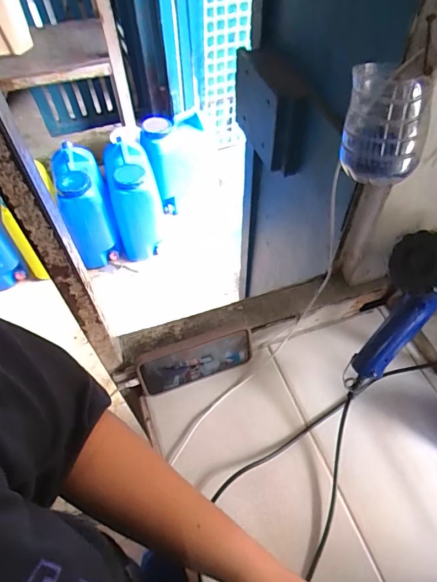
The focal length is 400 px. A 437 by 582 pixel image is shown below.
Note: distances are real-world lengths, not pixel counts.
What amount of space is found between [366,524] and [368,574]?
0.052 metres

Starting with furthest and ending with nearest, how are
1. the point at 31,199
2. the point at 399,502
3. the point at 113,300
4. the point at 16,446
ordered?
1. the point at 113,300
2. the point at 399,502
3. the point at 31,199
4. the point at 16,446

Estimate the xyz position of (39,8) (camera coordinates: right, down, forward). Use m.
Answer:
(-0.697, -1.102, 1.674)

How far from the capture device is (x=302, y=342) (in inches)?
24.60

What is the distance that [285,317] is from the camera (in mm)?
601

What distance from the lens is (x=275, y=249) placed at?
3.006 feet

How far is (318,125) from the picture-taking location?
589 mm

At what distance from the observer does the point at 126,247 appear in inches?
71.40

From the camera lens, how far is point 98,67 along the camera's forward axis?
4.675 ft

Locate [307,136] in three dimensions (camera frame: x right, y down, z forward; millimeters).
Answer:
(131, -227, 600)

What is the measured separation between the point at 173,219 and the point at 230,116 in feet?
1.858

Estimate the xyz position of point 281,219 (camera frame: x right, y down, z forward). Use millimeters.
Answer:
(128, -143, 818)

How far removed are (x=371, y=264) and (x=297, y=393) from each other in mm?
222

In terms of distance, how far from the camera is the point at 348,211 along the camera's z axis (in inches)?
21.14

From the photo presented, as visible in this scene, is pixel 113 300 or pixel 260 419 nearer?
pixel 260 419

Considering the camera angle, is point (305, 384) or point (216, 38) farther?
point (216, 38)

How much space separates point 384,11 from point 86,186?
1.196 m

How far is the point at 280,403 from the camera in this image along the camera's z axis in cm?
56.9

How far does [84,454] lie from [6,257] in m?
1.415

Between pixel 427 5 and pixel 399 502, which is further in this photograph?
pixel 399 502

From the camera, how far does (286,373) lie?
59.3cm

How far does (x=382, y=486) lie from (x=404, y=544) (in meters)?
0.067

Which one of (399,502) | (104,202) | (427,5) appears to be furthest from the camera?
(104,202)
